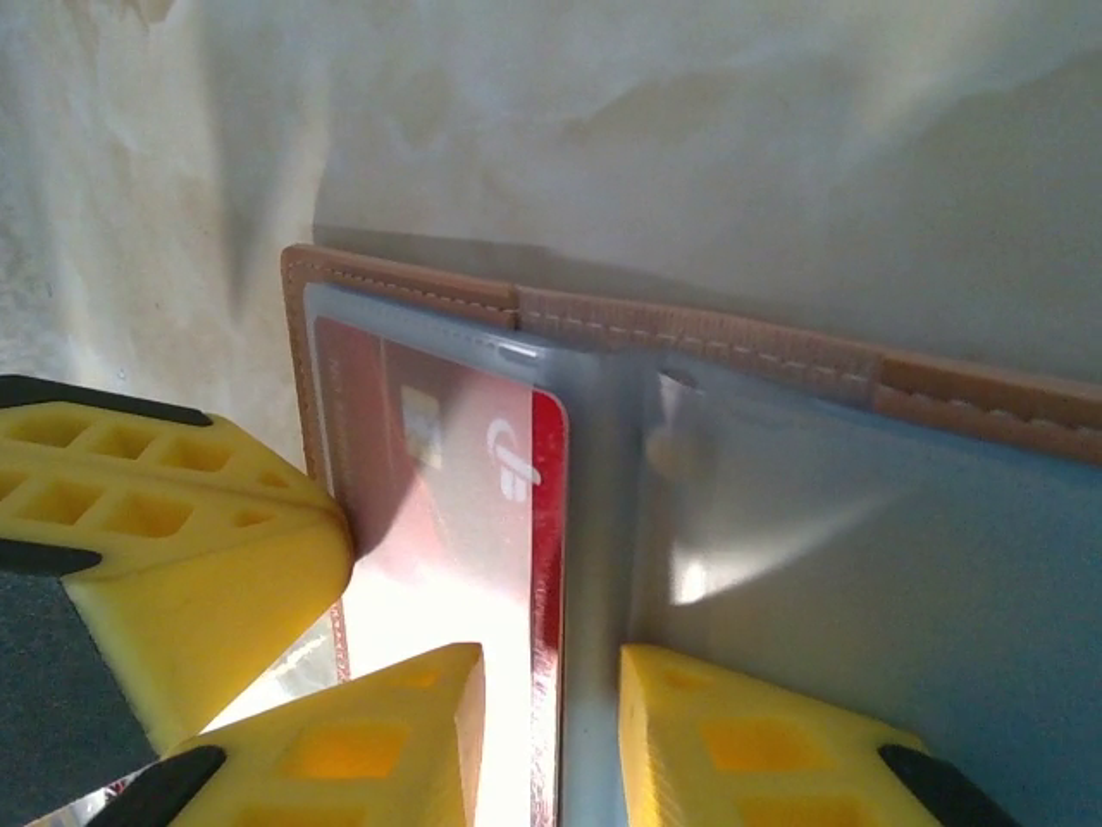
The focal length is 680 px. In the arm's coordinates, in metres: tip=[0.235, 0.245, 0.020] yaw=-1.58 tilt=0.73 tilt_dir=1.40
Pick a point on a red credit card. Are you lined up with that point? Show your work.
Red credit card: at (445, 452)
Going straight down, the gripper lands at: (555, 676)
Offset right in the image ≈ -0.019 m
Offset up in the image ≈ 0.029 m
Image right, in the arm's axes = (cos(yaw), sin(yaw)) = (cos(-1.58), sin(-1.58)) = (-0.009, -1.000)
Image up, in the arm's axes = (-sin(yaw), cos(yaw)) = (1.000, -0.009)
Move = offset right · image right + offset up · image up = -0.019 · (-0.009, -1.000) + 0.029 · (1.000, -0.009) = (0.029, 0.019) m
Target = tip + move = (0.235, 0.245) + (0.029, 0.019) = (0.264, 0.264) m
Distance to move = √(0.029² + 0.019²) = 0.035 m
Lined up (within 0.02 m)? 0.035 ≥ 0.02, so no
